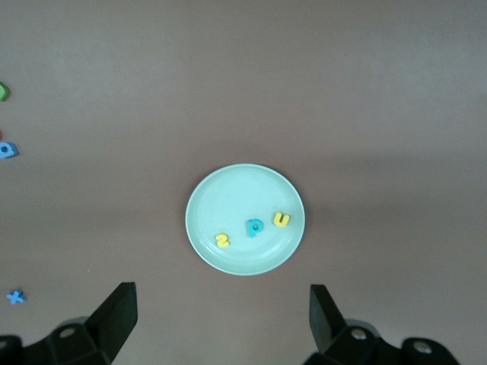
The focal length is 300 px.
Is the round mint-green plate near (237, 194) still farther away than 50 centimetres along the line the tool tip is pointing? no
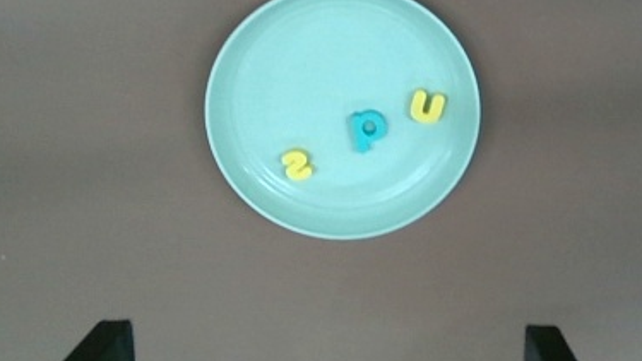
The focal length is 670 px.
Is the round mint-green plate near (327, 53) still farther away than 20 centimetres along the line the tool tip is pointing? yes
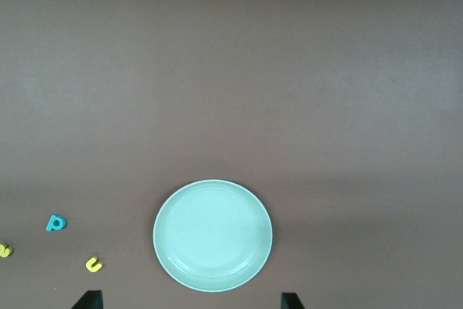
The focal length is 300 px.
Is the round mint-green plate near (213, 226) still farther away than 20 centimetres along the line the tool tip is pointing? yes
